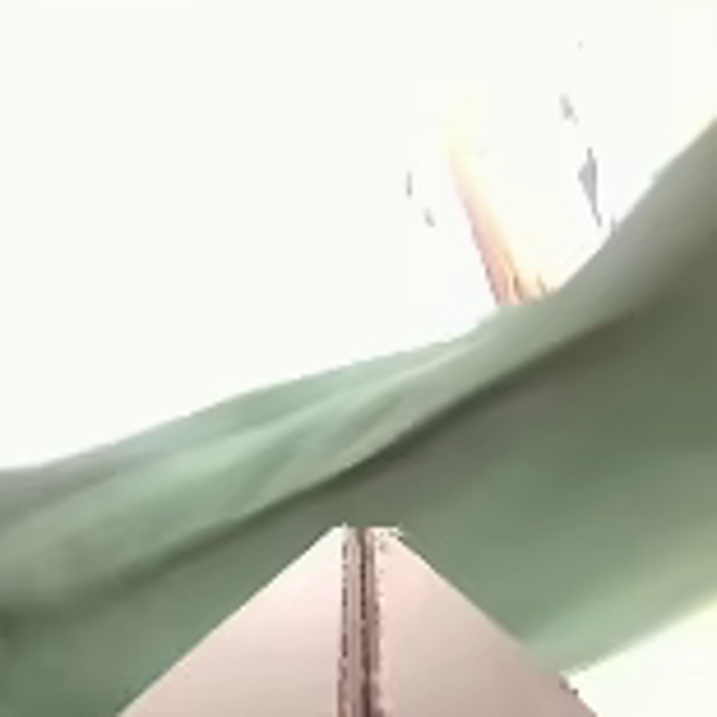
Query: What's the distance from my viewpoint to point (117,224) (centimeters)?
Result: 54.6
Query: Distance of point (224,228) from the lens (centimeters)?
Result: 62.0
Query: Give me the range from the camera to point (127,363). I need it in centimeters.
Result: 52.8
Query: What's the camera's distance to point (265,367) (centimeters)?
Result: 61.9
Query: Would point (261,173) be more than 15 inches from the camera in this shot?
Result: Yes.
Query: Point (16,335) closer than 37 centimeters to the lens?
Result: No.
